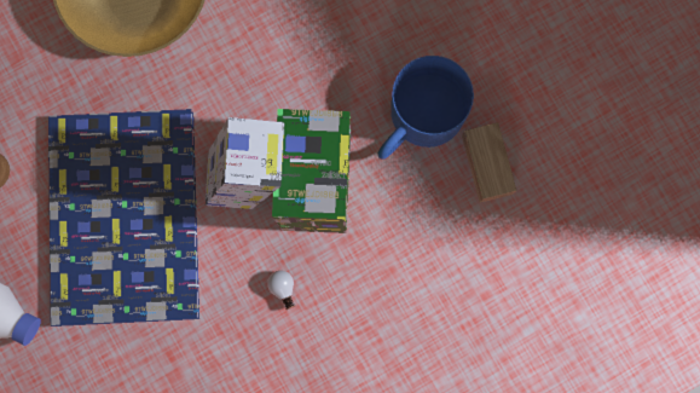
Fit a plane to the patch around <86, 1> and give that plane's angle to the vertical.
Approx. 49°.
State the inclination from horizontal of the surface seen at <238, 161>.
Approx. 15°.
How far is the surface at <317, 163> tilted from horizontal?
Approx. 0°.
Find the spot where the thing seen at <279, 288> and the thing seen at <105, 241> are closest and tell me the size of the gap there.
Approx. 2.8 inches.
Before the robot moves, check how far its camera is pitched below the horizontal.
Approx. 82°.
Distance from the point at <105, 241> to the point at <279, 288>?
Approx. 7.4 inches.
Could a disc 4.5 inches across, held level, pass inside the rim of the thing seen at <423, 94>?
Nope.
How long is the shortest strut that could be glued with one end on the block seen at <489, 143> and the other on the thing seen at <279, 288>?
Approx. 8.3 inches.
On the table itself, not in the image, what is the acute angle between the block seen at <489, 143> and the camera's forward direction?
Approx. 12°.
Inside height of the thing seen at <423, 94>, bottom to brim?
Approx. 2.5 inches.
